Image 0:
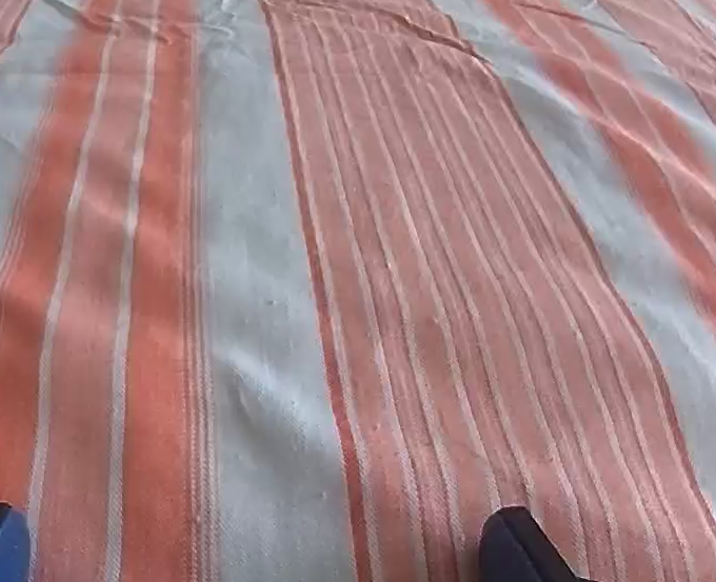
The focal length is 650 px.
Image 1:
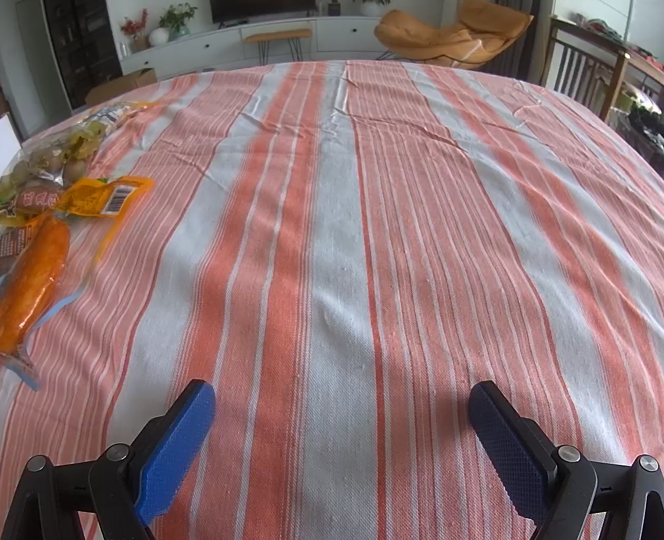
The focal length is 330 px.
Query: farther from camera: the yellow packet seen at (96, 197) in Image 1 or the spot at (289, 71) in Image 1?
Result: spot at (289, 71) in Image 1
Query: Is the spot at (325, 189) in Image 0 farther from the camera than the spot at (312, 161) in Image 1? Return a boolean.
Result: False
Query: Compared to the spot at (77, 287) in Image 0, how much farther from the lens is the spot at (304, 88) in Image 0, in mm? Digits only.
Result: 72
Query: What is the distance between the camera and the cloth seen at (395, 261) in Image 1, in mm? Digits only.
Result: 161
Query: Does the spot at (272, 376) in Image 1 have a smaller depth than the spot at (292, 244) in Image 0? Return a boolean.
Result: True
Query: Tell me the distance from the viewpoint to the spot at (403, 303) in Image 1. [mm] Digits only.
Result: 144
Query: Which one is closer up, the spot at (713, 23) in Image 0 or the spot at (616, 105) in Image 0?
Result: spot at (616, 105) in Image 0
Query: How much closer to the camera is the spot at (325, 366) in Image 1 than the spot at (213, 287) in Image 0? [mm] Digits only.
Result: 34
